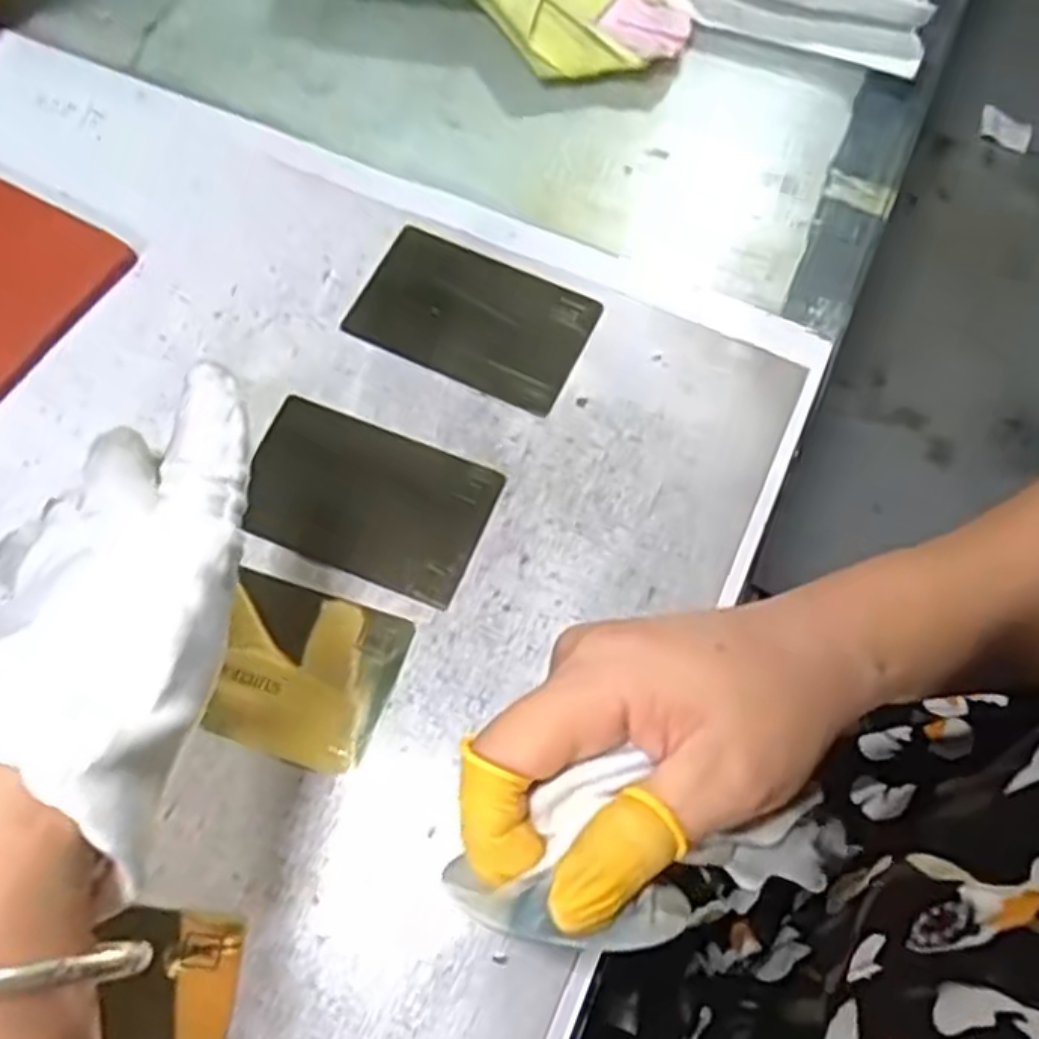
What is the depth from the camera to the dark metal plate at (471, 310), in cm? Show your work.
Edge pixels: (373, 272), (577, 361)
Actual size across the view ~ 8.3 cm
Size in the image = sqrt((577 - 373)**2 + (361 - 272)**2) = 223 px
Focal length ~ 950 px
Distance = focal length * actual size / size in the image = 950 * 8.3 / 223 = 35.4 cm
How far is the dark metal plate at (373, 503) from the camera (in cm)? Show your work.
Edge pixels: (252, 460), (477, 544)
Actual size across the view ~ 8.2 cm
Size in the image = sqrt((477 - 252)**2 + (544 - 460)**2) = 240 px
Distance = focal length * actual size / size in the image = 950 * 8.2 / 240 = 32.5 cm
